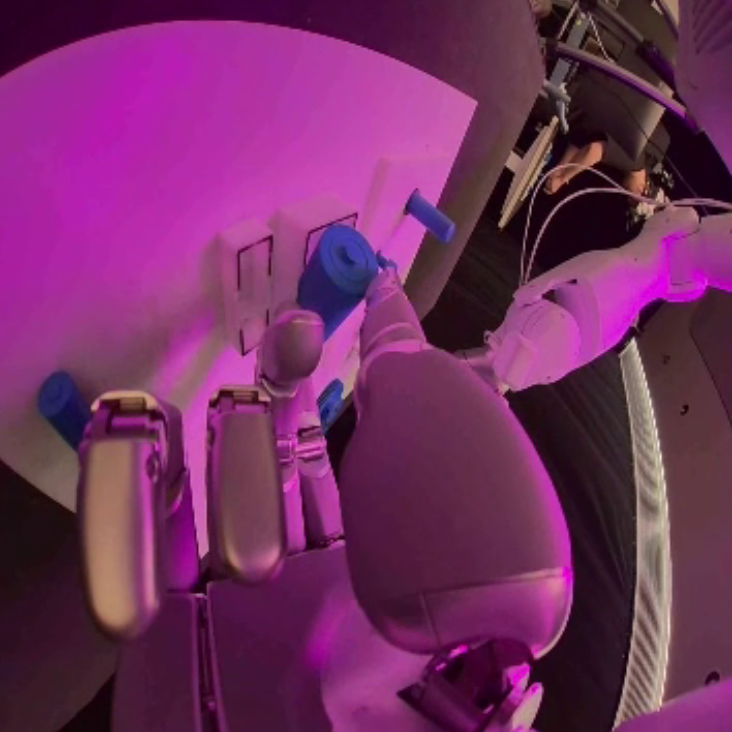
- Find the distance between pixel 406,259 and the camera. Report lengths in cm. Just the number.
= 31.5
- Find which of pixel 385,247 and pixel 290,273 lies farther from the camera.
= pixel 385,247
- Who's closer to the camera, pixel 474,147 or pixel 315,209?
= pixel 315,209
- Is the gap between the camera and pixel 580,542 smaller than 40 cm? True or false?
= false
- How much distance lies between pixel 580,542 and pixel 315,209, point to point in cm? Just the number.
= 148.9
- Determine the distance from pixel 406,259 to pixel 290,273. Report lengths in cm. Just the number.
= 21.4
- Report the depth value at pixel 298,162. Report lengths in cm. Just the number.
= 11.2
